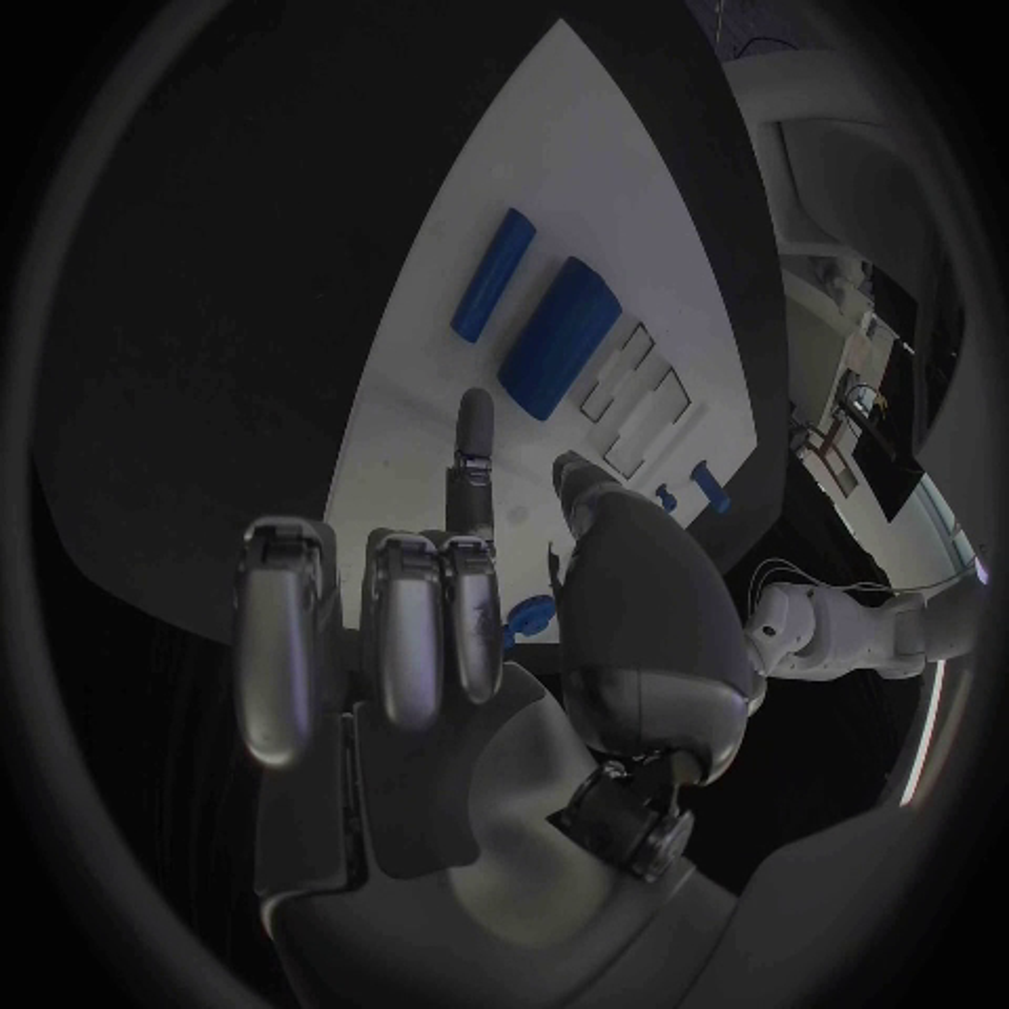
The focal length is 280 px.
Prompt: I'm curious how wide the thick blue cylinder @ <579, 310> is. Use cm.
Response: approximately 3 cm

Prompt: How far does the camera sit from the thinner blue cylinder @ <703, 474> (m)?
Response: approximately 0.23 m

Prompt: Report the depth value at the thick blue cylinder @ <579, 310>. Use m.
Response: approximately 0.11 m

